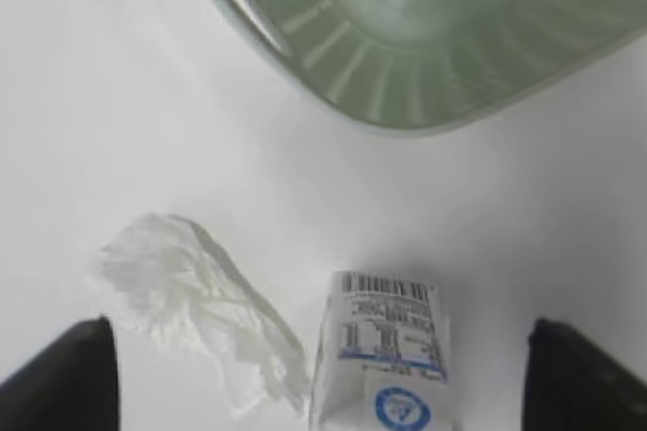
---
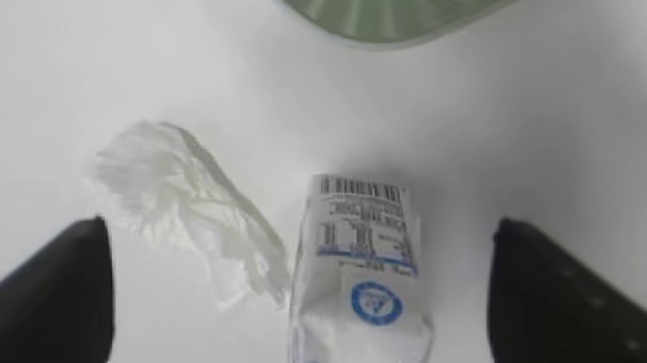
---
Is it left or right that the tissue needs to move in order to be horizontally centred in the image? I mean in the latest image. right
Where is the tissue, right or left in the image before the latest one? left
